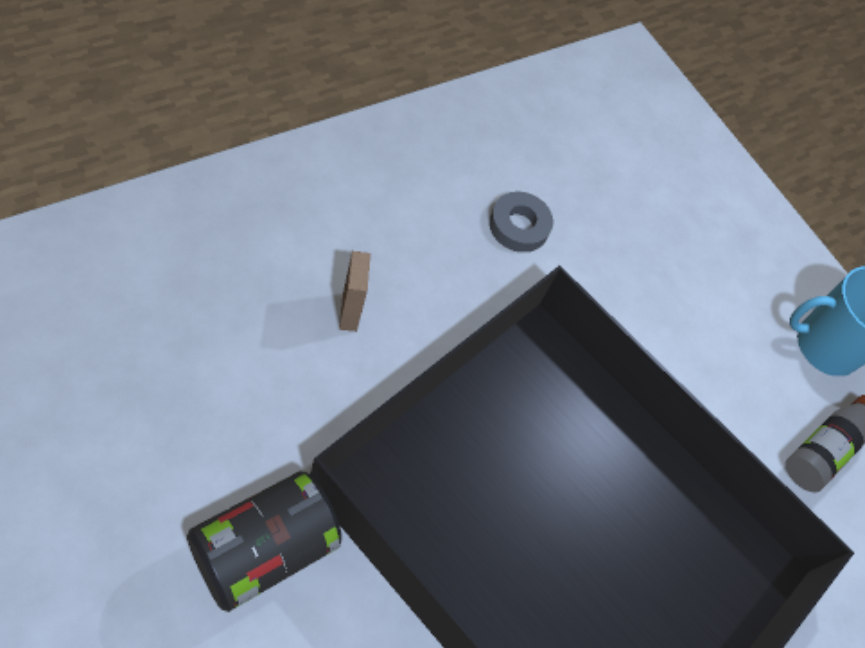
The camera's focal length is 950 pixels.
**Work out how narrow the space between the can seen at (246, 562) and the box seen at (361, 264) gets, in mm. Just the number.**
166

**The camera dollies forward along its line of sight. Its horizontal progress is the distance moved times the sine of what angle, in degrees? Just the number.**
30

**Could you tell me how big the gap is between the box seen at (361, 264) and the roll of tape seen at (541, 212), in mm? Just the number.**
172

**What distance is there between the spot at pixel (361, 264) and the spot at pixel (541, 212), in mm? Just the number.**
252

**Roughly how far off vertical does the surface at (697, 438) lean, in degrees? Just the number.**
0

